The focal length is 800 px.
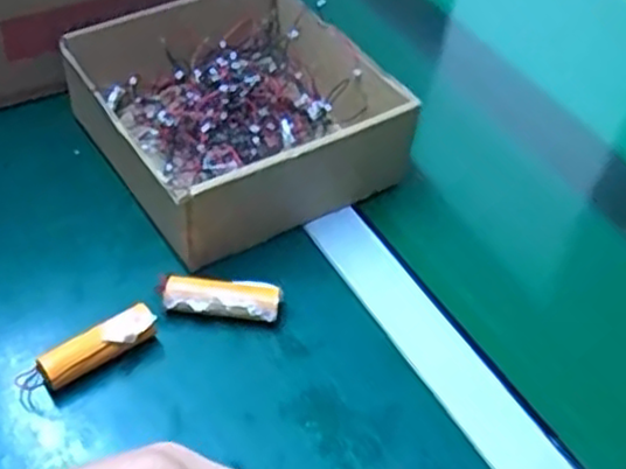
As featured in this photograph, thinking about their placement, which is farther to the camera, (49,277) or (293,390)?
(49,277)

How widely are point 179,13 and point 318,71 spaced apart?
11.8cm

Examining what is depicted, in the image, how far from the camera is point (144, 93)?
2.074 ft

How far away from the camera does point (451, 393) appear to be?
60.9 cm

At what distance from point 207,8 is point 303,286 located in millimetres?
251

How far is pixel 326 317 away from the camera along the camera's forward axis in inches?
20.19

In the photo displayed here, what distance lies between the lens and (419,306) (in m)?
0.625

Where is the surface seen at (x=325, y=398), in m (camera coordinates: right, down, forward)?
(0.007, 0.096, 0.465)

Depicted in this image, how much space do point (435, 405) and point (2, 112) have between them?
405mm

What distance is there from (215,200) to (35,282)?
134 millimetres

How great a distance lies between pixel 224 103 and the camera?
0.608 metres

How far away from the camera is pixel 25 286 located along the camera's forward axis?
0.506 m

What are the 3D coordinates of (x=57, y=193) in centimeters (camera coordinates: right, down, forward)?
(-18.4, -3.0, 56.6)

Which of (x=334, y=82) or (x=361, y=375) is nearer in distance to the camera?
(x=361, y=375)

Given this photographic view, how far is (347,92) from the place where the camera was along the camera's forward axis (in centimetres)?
60.7

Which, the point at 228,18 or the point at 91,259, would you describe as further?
the point at 228,18

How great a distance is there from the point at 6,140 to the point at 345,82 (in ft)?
0.870

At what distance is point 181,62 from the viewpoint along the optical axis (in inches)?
24.89

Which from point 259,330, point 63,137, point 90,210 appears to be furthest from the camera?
point 63,137

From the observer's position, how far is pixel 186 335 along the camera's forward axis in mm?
485

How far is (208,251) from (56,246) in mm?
106

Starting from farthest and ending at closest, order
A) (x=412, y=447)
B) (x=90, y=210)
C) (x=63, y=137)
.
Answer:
(x=63, y=137) > (x=90, y=210) > (x=412, y=447)

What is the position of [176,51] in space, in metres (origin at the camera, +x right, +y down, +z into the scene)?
(-0.108, -0.145, 0.633)
